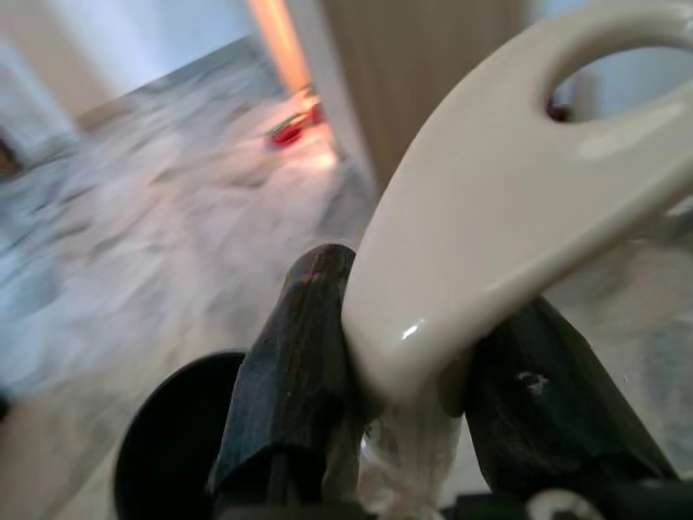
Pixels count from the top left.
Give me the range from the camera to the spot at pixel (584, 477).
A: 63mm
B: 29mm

A

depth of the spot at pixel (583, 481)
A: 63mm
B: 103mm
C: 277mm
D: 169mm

A

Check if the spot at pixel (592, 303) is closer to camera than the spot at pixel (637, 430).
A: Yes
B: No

B

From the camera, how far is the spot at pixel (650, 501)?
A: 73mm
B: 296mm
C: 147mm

A

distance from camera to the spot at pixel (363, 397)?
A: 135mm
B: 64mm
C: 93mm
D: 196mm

B

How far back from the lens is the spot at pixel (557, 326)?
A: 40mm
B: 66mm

B

